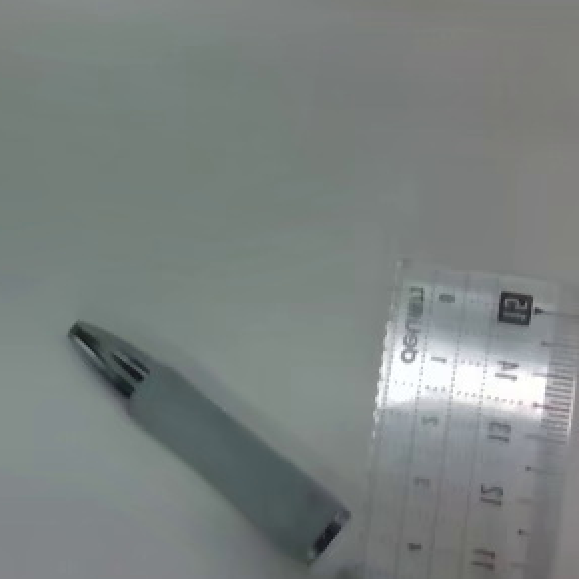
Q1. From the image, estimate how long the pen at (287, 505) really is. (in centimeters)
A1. Approximately 5.7cm

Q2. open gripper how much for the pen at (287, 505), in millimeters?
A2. Approximately 11mm

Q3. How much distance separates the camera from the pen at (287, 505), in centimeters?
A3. Approximately 19.9cm

